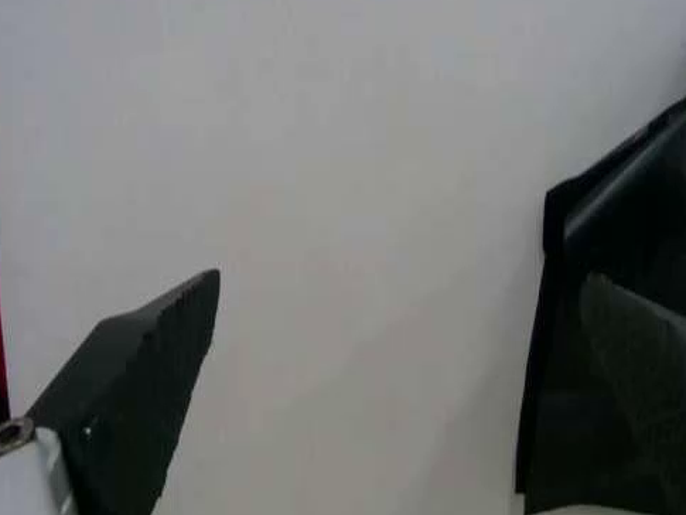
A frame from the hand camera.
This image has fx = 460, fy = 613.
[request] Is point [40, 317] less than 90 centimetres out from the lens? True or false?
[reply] true
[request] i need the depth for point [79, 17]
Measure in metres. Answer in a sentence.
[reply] In this image, the depth of point [79, 17] is roughly 0.482 metres.
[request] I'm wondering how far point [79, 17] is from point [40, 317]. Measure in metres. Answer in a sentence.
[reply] The Euclidean distance from point [40, 317] to point [79, 17] measures 0.258 metres.
